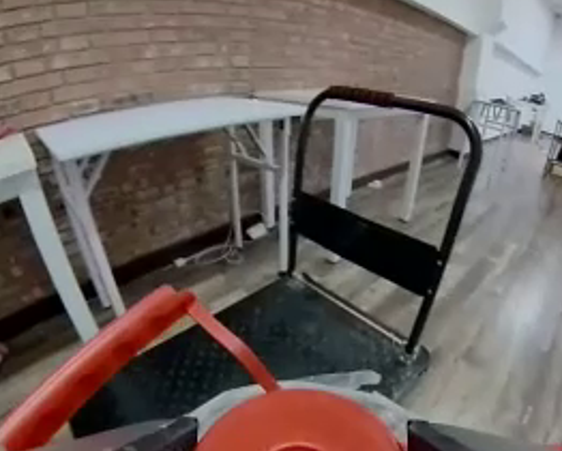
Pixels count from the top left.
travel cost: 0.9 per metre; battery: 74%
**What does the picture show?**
A gripper holds a red object with a handle above a black platform cart, with white tables along a brick wall behind it.

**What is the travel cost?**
The travel cost is 0.9 per metre.

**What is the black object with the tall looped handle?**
a platform cart

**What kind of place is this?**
an indoor room with a wood-look floor

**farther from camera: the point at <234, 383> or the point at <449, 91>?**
the point at <449, 91>

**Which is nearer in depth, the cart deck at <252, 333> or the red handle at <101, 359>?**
the red handle

